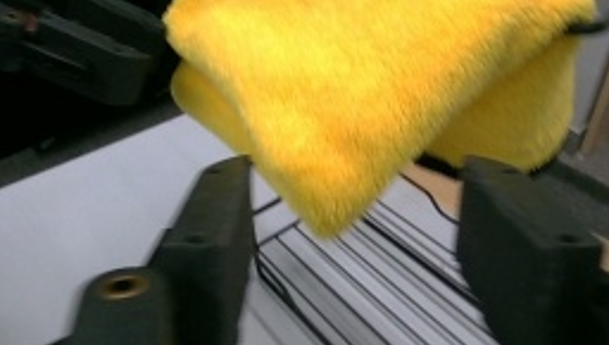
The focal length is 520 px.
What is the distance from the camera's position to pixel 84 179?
50.9cm

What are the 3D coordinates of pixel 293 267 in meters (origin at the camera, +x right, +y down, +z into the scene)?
(-0.008, 0.077, 0.419)

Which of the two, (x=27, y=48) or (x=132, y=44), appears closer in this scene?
(x=27, y=48)

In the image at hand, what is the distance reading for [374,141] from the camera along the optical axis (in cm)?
14.7

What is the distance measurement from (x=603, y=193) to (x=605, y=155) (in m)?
0.178

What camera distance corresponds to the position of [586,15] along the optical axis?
0.444 ft

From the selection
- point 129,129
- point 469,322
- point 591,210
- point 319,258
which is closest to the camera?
point 469,322

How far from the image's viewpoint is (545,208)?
0.080 metres

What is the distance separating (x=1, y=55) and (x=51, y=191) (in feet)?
1.144

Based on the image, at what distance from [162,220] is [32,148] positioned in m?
1.266

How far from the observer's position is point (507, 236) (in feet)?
0.260

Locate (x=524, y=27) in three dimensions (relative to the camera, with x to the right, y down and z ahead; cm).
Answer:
(5.9, -3.9, 13.7)

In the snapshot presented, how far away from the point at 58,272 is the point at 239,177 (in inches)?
15.15

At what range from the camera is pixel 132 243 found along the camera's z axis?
17.49 inches

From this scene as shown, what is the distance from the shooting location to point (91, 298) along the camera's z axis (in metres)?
0.065

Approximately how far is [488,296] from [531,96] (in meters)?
0.086

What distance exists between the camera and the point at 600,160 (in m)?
1.461

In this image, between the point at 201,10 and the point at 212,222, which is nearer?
the point at 212,222

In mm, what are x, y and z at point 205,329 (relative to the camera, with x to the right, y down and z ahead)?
(-14, 22, 74)

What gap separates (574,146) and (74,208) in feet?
4.596

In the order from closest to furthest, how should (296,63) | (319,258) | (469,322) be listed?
1. (296,63)
2. (469,322)
3. (319,258)

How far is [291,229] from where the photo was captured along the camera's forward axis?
17.76 inches

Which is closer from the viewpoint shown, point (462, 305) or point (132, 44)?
point (132, 44)
